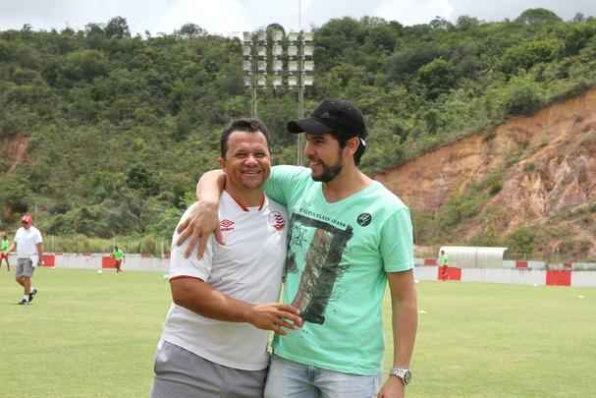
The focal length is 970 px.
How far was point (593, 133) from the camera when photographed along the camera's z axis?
49.9 meters

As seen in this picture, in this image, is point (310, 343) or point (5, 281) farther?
point (5, 281)

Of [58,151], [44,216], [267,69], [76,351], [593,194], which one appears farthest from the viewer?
[58,151]

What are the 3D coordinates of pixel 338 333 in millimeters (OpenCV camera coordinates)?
(184, 614, 4449)

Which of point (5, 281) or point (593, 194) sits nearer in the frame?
point (5, 281)

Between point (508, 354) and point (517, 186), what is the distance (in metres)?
39.0

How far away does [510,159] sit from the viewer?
52.2 meters

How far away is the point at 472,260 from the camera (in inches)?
1581

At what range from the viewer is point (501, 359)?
1181 cm

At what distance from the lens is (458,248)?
140 feet

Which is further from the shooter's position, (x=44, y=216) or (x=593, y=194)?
(x=44, y=216)

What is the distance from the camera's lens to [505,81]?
68.8 metres

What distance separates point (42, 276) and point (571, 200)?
28.0 m

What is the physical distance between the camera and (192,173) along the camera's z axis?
2574 inches

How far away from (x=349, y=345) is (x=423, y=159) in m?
51.4

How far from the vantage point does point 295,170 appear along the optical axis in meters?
4.88

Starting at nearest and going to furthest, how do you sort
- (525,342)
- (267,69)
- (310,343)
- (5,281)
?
(310,343) < (525,342) < (5,281) < (267,69)

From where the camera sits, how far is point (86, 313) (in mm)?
16875

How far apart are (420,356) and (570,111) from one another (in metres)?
43.2

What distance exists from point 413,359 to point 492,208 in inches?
1562

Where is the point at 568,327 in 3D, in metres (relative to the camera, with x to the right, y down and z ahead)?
(4.50, 2.14, 16.22)

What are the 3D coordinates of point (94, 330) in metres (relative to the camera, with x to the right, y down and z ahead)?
(-2.93, 1.90, 14.05)

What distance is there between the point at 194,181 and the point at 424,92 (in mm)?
19575
